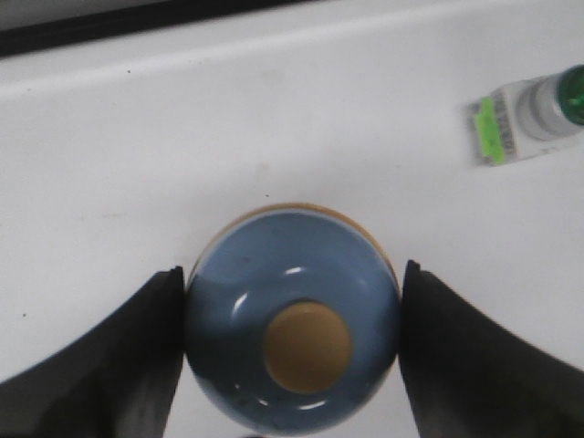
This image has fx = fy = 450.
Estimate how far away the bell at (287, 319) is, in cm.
10.6
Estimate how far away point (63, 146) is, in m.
0.22
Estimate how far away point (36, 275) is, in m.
0.21
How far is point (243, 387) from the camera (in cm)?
9.9
